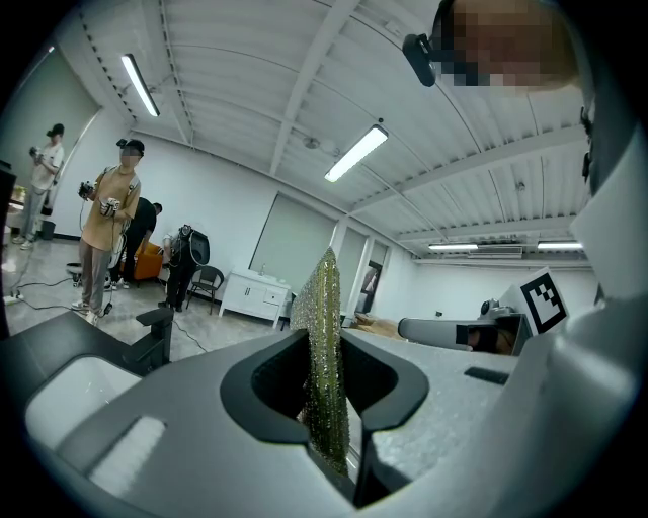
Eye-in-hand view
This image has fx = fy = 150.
The picture puts pixel (295, 275) at a depth of 10.8 feet.
Measured in 3D, the distance from pixel (376, 296) to pixel (326, 196) is 10.3 feet.
The depth at pixel (215, 227) is 8.3 feet.
